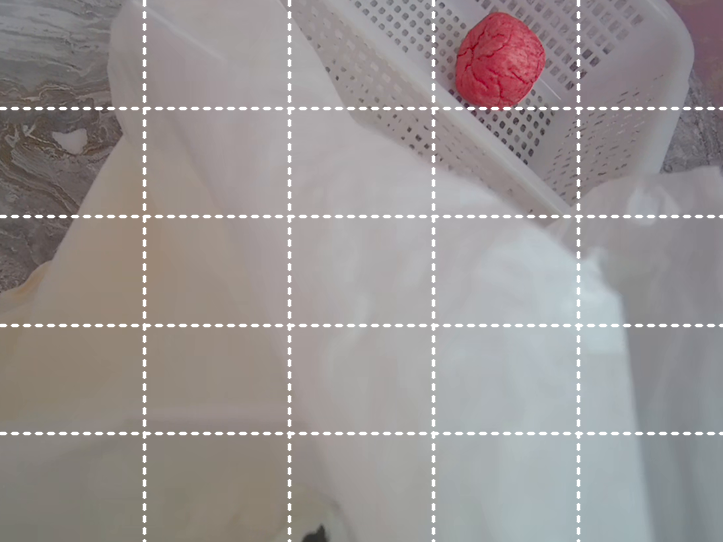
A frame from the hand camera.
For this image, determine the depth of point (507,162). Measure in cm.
29.8 centimeters
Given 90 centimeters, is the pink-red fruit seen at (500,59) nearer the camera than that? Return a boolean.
true
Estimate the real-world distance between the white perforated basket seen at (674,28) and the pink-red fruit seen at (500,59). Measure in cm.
16.6 centimeters
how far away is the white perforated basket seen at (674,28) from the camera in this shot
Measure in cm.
42.3 centimeters
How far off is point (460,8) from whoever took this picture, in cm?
47.1 centimeters
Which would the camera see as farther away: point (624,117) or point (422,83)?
point (624,117)
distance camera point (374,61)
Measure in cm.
28.7 centimeters
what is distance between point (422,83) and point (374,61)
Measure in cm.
3.2 centimeters
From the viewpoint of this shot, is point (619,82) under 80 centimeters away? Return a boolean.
true
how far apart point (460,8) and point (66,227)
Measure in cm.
41.0 centimeters
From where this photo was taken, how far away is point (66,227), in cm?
27.7 centimeters
